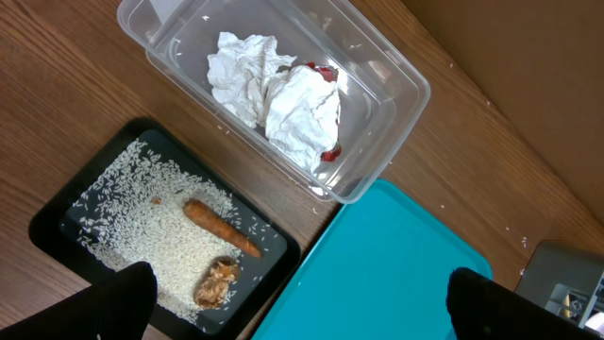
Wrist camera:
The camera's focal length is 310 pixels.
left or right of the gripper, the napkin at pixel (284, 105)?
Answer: Should be left.
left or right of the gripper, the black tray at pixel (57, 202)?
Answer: Should be left.
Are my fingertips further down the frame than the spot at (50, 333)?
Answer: No.
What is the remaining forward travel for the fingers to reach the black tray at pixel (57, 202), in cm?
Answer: About 23.7 centimetres, forward only.
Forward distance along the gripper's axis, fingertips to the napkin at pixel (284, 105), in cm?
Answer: It's 30.6 centimetres.
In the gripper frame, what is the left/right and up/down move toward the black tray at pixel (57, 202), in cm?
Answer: It's 29.4 centimetres to the left and 12.1 centimetres down in the gripper's frame.
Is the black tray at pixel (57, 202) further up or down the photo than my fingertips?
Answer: The black tray at pixel (57, 202) is further up in the photo.
